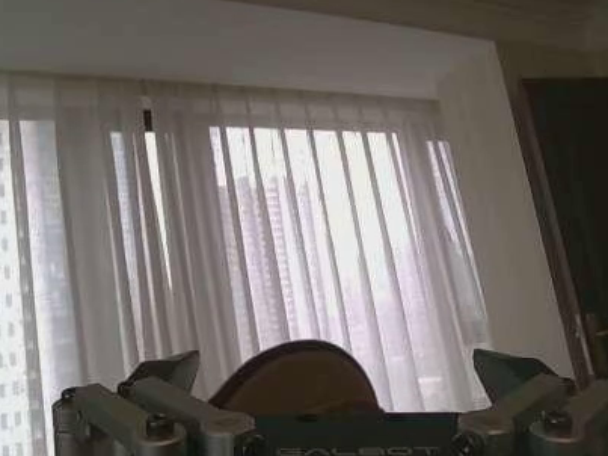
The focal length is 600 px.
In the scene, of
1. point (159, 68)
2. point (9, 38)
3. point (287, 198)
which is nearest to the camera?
point (9, 38)

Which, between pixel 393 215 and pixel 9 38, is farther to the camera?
pixel 393 215

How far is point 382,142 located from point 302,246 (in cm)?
84.6

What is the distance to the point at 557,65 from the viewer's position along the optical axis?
279.8cm

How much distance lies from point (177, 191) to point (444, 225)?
158.0 centimetres

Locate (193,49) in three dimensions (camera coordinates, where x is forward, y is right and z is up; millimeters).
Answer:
(2336, -432, 704)

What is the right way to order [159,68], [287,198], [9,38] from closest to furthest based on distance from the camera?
[9,38], [159,68], [287,198]

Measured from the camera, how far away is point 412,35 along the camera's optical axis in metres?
2.452

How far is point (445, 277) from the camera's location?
3364 mm

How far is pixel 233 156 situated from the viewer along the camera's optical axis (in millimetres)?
2914

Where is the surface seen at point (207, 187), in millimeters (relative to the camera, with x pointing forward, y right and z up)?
(2807, -453, 190)

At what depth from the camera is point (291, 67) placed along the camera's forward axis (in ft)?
8.696

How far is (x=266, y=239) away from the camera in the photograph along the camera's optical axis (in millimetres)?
2887

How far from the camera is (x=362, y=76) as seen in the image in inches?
112.53

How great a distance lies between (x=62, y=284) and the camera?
7.780 ft

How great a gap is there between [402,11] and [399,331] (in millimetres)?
1591

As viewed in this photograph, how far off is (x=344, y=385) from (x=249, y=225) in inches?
40.34

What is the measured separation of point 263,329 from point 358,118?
1.328 metres

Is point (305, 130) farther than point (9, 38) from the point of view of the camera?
Yes

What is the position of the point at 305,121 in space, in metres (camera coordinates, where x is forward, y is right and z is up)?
(3.163, 0.009, 0.567)

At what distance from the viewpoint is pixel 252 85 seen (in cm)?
280.7

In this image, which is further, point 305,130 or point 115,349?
point 305,130

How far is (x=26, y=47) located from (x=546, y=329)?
232.6cm
